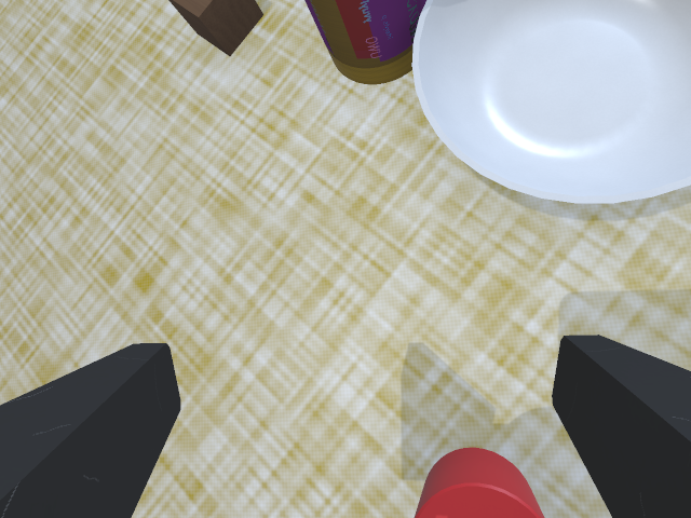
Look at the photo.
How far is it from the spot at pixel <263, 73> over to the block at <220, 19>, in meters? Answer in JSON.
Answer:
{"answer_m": 0.038}
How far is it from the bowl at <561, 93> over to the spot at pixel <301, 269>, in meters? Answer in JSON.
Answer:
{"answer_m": 0.157}
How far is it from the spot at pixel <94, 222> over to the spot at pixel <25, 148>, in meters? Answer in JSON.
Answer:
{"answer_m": 0.093}
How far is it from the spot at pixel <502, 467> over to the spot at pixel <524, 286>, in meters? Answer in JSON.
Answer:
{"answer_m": 0.079}
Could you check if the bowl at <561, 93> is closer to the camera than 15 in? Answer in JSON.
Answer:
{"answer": true}
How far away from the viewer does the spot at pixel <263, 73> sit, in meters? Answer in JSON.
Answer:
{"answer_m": 0.265}
